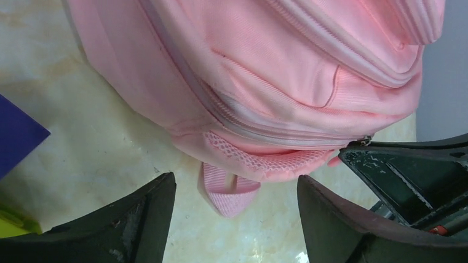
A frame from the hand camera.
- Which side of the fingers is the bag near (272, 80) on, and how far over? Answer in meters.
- 0.019 m right
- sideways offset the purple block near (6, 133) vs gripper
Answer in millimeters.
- 97 mm left
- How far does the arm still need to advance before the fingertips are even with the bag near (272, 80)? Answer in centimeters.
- 3.0 cm
